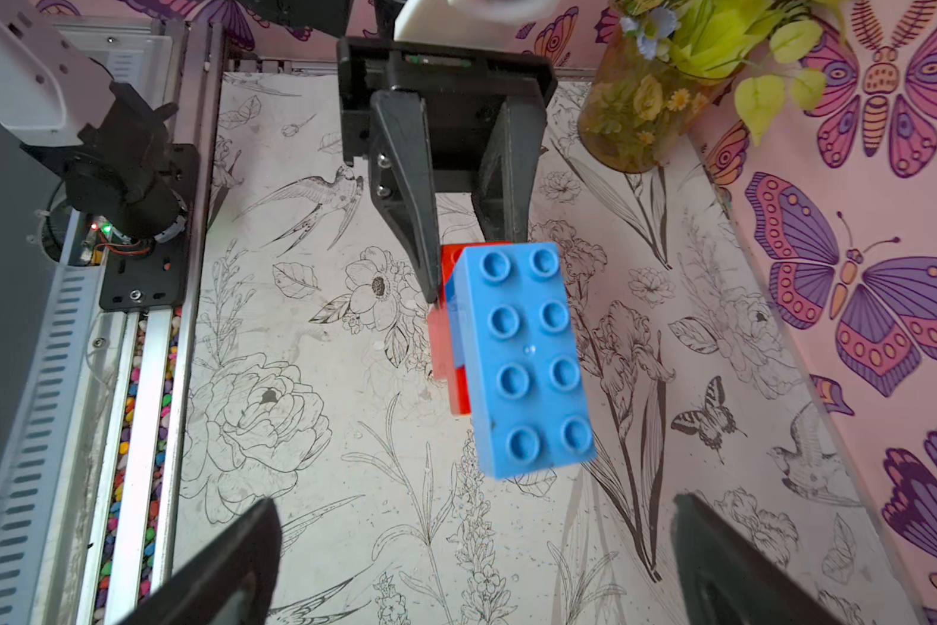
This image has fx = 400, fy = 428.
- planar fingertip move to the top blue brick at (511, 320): 10 mm right, then 28 mm up.
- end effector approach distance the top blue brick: 40 mm.
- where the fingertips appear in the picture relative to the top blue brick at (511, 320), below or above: Below.
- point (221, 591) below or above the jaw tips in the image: Below.
